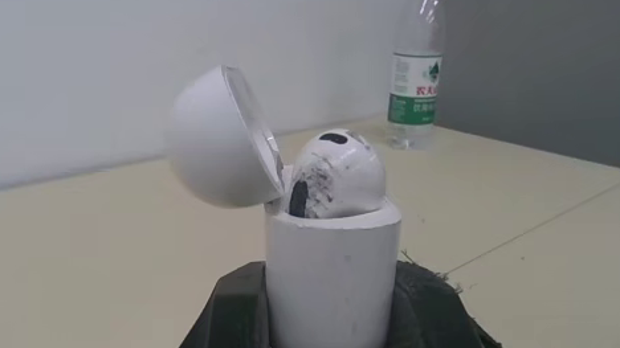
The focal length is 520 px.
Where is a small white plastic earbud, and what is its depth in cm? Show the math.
Position in the image: (337, 174)
Edge pixels: (292, 173), (384, 173)
Apparent size = 384 - 292 = 92 px
Physical size ≈ 1.4 cm
Depth = focal length × physical size / apparent size = 520 × 1.4 / 92 = 7.9 cm
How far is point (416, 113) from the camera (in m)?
0.689
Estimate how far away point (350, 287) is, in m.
0.075
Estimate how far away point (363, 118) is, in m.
0.884
